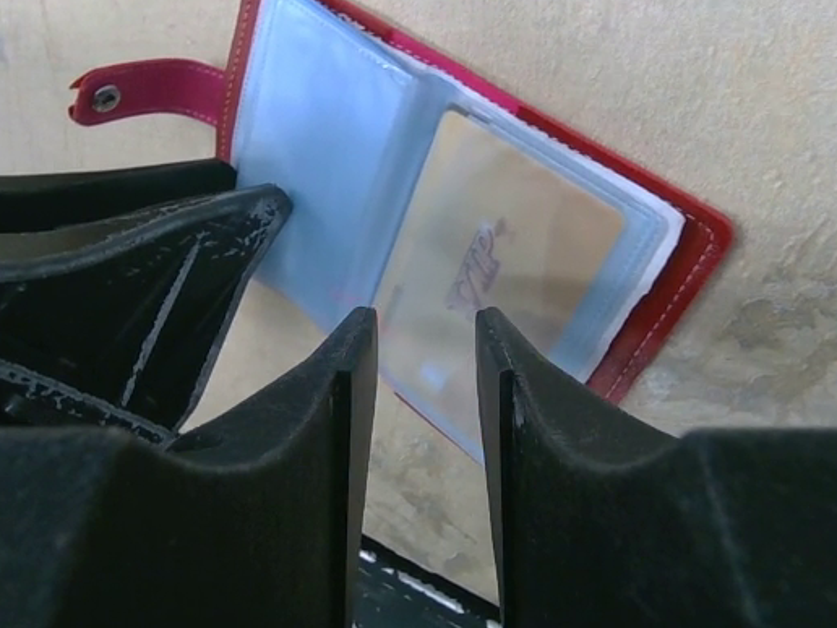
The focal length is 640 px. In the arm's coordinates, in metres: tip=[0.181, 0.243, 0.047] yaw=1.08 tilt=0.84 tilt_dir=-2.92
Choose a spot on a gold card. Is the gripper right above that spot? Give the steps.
Gold card: at (502, 232)
Going straight down, the gripper lands at: (489, 286)
Offset right in the image ≈ 0.003 m
Offset up in the image ≈ 0.015 m
Image right, in the arm's axes = (cos(yaw), sin(yaw)) = (cos(1.08), sin(1.08)) = (0.471, 0.882)
Image up, in the arm's axes = (-sin(yaw), cos(yaw)) = (-0.882, 0.471)
Move = offset right · image right + offset up · image up = 0.003 · (0.471, 0.882) + 0.015 · (-0.882, 0.471) = (-0.012, 0.010) m
New position = tip + move = (0.181, 0.243) + (-0.012, 0.010) = (0.169, 0.253) m
Distance to move = √((-0.012)² + 0.010²) = 0.016 m
Lined up (within 0.02 m)? 0.016 < 0.02, so yes
